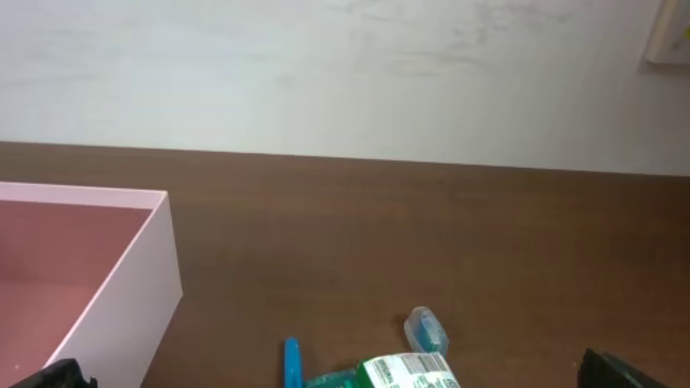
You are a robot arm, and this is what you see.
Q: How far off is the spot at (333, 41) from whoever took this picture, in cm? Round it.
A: 56 cm
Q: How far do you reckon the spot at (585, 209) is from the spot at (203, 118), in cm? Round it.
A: 47 cm
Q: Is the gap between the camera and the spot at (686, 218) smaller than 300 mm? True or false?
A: false
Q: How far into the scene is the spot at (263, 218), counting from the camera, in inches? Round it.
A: 19 in
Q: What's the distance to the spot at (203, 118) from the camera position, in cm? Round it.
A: 61 cm
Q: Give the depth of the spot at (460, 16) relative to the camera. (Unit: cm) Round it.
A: 54 cm
